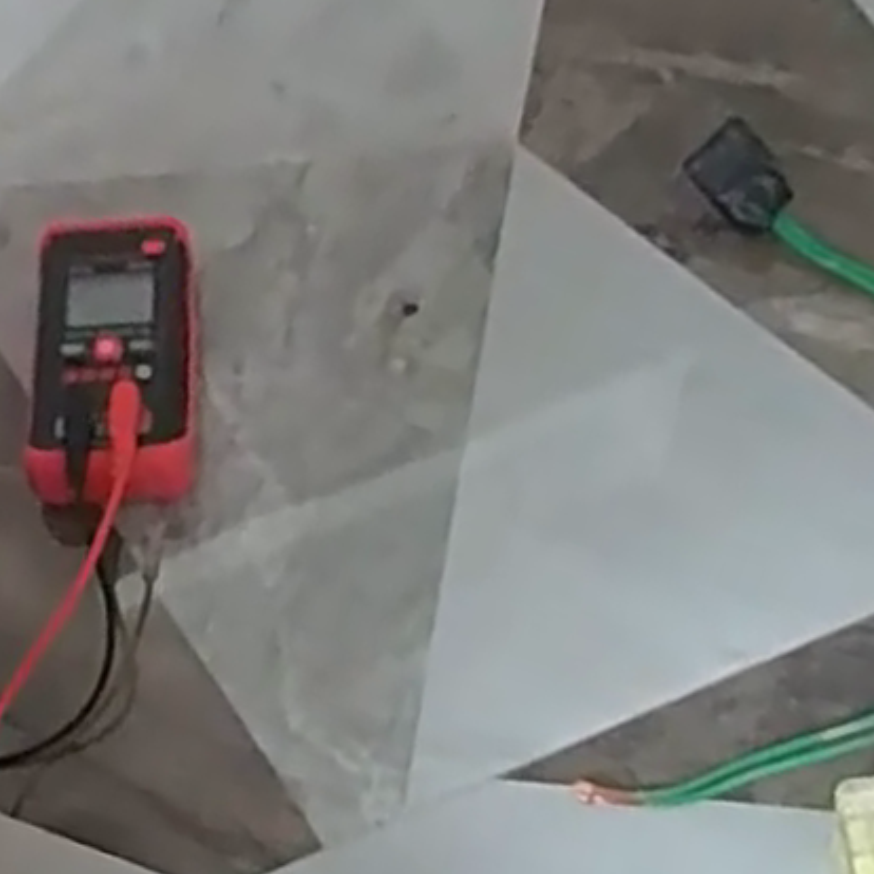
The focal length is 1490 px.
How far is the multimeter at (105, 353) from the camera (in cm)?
56.0
